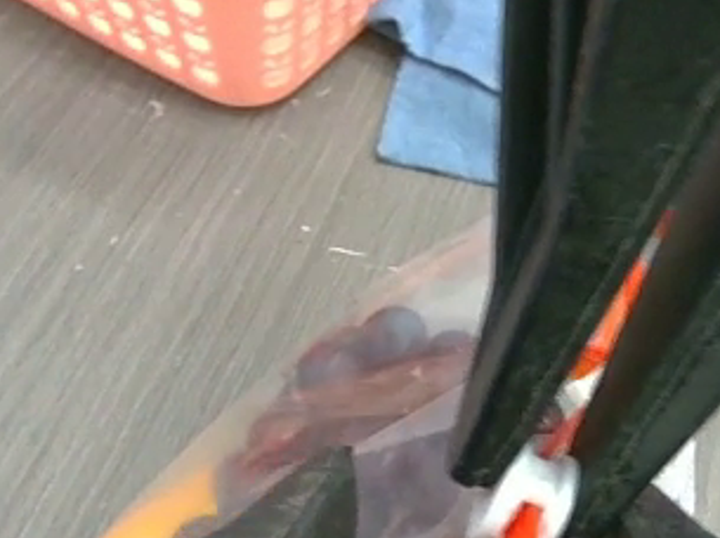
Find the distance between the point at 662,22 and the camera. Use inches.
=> 3.3 inches
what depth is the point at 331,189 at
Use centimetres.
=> 48.9 centimetres
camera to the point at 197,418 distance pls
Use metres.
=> 0.411 metres
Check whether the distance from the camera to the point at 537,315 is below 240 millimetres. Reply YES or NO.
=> YES
